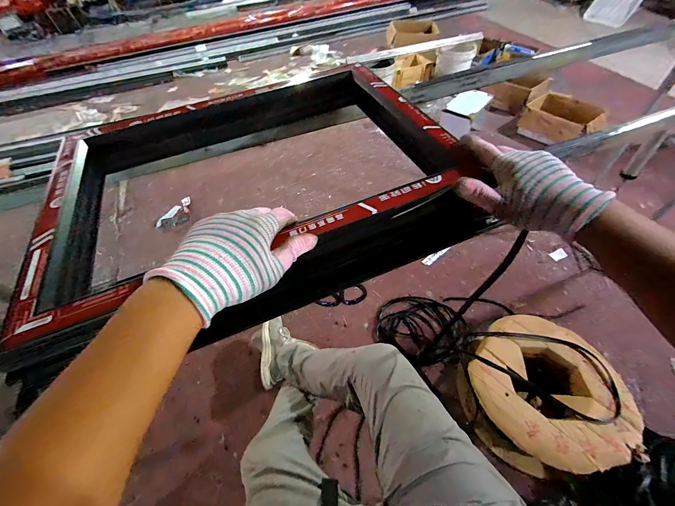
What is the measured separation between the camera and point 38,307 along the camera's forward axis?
11.76 inches

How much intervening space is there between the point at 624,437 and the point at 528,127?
2182mm

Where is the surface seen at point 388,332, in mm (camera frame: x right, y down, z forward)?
(223, 346, 1250)

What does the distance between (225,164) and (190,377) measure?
1.760m

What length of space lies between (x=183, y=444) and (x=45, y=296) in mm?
1030

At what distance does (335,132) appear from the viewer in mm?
2281

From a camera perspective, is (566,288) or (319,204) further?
(319,204)

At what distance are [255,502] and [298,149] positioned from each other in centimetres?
189.5

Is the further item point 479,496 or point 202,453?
point 202,453

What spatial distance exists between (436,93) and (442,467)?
2.753 ft

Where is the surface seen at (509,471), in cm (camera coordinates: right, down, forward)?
(56.4, 71.5, 94.4)

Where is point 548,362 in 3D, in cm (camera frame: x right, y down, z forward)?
(74.1, 38.4, 101.4)

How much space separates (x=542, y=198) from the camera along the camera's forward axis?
0.312 m

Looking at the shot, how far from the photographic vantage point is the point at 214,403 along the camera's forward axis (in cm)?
114.5

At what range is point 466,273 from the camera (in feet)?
4.641

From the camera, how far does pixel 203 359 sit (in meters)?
1.167

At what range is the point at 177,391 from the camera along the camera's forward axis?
3.617 ft

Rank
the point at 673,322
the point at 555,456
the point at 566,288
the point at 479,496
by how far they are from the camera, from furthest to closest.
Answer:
the point at 566,288 > the point at 555,456 > the point at 479,496 > the point at 673,322

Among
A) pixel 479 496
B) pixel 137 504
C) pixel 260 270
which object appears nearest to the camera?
pixel 260 270

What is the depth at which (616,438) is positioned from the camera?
0.821m

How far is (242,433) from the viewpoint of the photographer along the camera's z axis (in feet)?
3.676

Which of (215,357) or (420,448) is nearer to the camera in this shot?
(420,448)

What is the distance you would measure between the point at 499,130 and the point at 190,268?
2.797 metres
